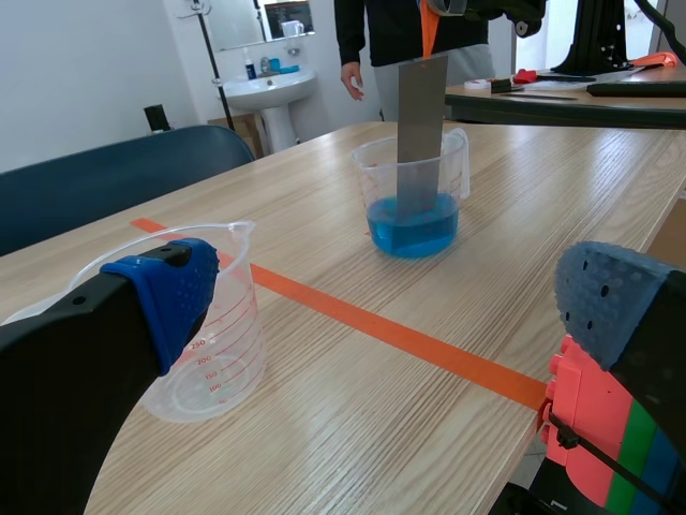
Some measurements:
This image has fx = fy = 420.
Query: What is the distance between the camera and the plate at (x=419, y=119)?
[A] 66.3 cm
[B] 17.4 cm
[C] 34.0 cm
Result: C
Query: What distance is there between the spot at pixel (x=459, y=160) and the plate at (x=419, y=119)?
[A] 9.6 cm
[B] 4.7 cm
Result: B
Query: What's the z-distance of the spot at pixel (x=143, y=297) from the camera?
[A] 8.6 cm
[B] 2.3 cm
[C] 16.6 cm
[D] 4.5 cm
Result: A
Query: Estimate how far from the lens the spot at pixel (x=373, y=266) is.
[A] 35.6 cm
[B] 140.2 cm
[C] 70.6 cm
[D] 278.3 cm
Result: A
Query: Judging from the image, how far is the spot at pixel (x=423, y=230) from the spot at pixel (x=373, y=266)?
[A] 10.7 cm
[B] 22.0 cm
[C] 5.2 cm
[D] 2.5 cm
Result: C
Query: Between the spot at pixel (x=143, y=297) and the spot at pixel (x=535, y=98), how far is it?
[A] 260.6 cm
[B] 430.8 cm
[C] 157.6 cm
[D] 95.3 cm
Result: D
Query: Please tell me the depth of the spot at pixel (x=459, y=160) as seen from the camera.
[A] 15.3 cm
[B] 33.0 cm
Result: B
